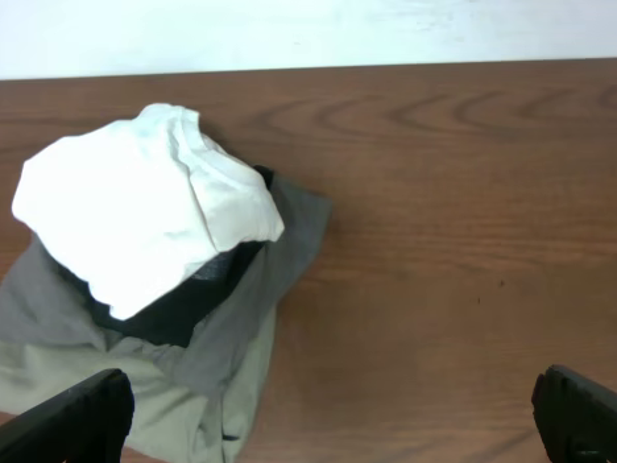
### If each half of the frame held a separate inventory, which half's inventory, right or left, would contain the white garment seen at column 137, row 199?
left

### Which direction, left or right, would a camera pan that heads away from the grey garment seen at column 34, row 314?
right

